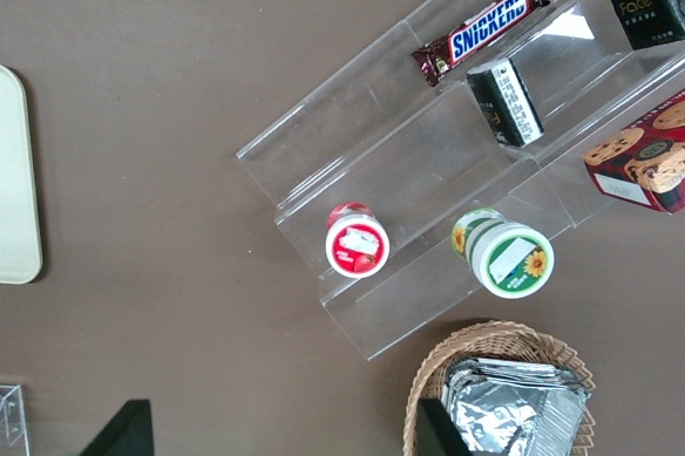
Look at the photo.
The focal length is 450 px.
If the red lid at <355, 240> and the green gum at <506, 253> were packed into a tray keeping their left-to-right order from the photo, which end would the green gum at <506, 253> go in, right or left?
right
Which way should the gripper drift, right or left, to bump into the green gum at <506, 253>?
right
